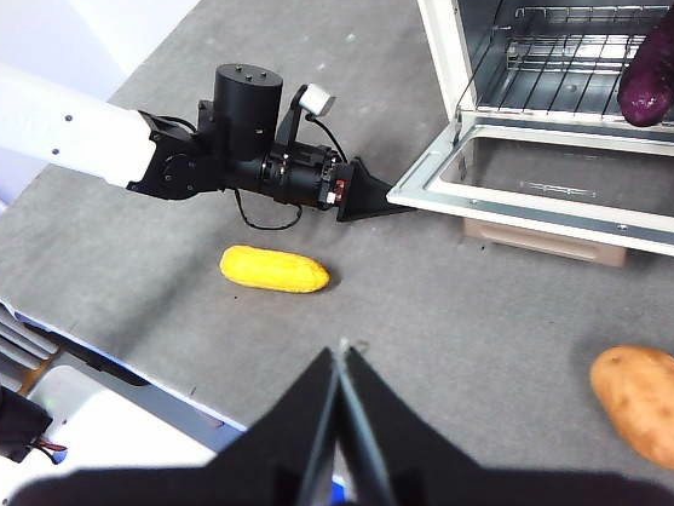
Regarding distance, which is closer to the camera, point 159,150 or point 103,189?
point 159,150

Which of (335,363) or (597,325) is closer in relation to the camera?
(335,363)

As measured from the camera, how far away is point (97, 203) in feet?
2.68

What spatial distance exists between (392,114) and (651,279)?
1.205ft

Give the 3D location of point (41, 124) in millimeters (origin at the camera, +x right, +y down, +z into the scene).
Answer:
(-215, -94, 402)

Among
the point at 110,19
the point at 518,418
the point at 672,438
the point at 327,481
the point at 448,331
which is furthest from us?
the point at 110,19

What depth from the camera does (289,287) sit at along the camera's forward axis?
571 millimetres

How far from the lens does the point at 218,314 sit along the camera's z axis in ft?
2.02

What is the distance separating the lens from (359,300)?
557 millimetres

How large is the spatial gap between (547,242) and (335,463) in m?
0.27

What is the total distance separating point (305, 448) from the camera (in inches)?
3.31

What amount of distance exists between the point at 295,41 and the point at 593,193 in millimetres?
550

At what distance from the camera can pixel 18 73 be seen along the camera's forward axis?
386mm

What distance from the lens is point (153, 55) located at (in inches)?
40.62

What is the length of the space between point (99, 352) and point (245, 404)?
21.9 cm

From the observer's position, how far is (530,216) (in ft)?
1.40

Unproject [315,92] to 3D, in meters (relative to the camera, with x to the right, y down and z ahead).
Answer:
(-0.020, -0.151, 0.514)

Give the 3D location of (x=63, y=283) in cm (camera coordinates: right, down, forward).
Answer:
(-36.6, 4.1, 73.6)

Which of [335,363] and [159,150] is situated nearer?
[335,363]

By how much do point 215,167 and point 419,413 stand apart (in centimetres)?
28.4

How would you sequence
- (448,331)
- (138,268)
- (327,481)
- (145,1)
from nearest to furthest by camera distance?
(327,481), (448,331), (138,268), (145,1)

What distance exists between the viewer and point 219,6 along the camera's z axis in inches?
41.40

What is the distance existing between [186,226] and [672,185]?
0.55 m
